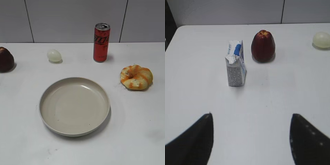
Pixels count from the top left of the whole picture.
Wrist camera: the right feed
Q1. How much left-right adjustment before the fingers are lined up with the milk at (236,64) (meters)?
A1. I'd say 0.029m to the left.

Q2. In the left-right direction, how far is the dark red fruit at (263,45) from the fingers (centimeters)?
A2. 3.3cm to the right, more or less.

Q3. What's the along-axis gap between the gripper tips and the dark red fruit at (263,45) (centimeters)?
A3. Close to 33.4cm.

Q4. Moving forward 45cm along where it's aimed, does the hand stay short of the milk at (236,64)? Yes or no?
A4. No

